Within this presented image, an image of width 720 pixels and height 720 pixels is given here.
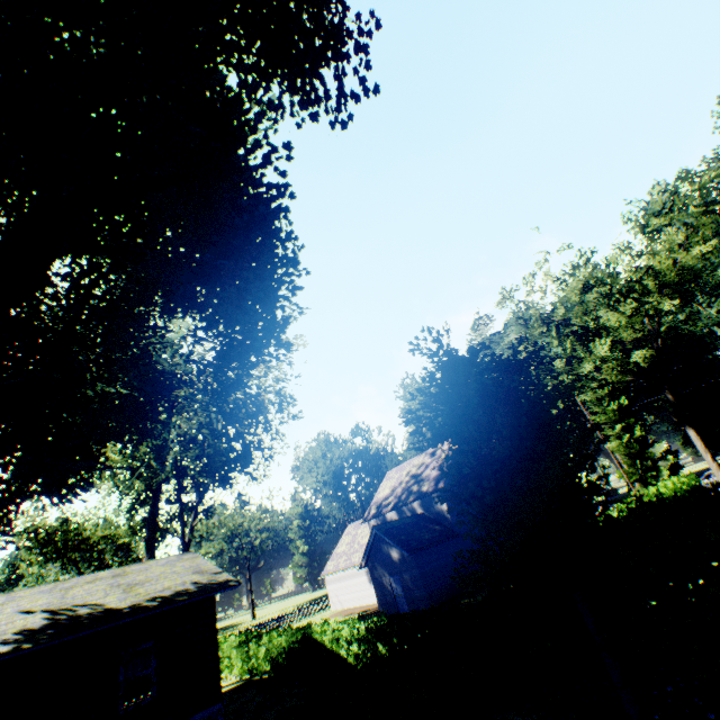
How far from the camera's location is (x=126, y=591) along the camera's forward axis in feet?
45.1

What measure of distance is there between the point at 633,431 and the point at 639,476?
19.1ft

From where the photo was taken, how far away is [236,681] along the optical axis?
20.5m

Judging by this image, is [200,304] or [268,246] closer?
[268,246]

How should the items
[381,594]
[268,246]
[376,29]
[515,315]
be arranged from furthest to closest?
1. [515,315]
2. [381,594]
3. [268,246]
4. [376,29]

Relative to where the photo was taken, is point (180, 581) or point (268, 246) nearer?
point (268, 246)

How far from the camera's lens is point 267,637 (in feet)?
65.9

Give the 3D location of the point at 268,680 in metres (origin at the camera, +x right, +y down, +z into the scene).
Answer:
(-4.63, 16.16, 18.17)

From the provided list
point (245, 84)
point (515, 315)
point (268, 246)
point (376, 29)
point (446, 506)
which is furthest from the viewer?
point (515, 315)

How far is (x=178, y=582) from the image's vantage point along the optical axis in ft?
46.9

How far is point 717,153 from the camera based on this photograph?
1829 inches

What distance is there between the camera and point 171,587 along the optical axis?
1374 centimetres

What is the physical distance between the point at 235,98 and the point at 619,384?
112 ft

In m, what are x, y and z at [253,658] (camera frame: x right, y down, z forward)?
(-6.04, 16.96, 20.44)

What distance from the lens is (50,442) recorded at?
13.3 meters

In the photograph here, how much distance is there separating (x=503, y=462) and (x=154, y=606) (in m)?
12.4

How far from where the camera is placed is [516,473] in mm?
8219

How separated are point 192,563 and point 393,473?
2567 cm

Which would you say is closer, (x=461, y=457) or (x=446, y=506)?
(x=461, y=457)

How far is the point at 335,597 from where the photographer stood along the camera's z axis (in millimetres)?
38406

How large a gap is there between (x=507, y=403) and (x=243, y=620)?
261 feet

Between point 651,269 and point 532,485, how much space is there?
2388 cm

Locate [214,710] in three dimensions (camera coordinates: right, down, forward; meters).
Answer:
(-5.00, 12.03, 12.36)
